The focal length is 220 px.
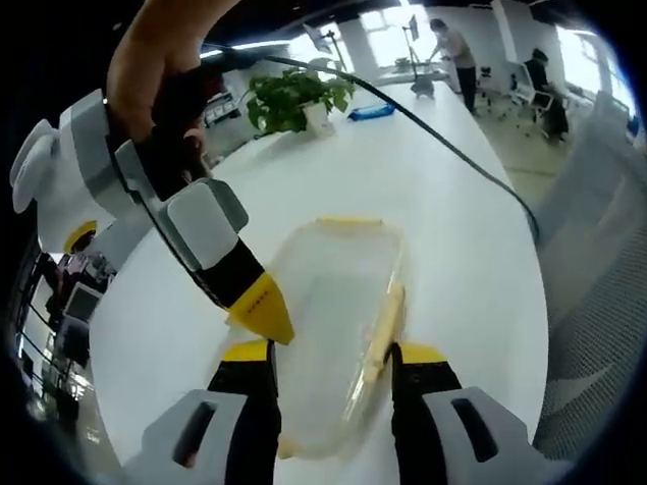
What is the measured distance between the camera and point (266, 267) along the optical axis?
0.291m

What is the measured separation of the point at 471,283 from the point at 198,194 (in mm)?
221

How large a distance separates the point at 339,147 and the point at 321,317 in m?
0.457

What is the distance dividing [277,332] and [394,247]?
18.0 centimetres

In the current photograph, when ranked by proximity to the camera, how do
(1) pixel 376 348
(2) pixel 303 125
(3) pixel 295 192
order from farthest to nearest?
1. (2) pixel 303 125
2. (3) pixel 295 192
3. (1) pixel 376 348

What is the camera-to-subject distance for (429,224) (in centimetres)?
24.4

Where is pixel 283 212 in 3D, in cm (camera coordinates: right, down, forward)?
(-7.1, -5.4, 38.0)

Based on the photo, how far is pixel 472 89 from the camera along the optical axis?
80.26 inches

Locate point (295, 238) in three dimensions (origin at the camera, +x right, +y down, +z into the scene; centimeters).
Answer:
(-4.0, -0.5, 31.3)

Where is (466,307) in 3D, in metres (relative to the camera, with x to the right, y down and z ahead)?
(0.128, 0.059, 0.158)

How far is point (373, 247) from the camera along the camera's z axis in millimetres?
252

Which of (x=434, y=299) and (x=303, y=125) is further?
(x=303, y=125)

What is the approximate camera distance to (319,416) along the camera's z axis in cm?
13.7

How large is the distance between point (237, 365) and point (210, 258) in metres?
0.045

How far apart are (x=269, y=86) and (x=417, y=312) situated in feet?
2.373

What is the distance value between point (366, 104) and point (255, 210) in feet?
2.742

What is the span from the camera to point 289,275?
0.265 metres

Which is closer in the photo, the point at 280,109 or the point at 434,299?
the point at 434,299

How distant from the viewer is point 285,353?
191 mm

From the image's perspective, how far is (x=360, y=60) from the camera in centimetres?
310.5

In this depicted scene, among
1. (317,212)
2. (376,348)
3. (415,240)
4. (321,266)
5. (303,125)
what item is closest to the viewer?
(376,348)

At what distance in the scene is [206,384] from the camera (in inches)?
7.23

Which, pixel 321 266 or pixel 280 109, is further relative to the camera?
pixel 280 109
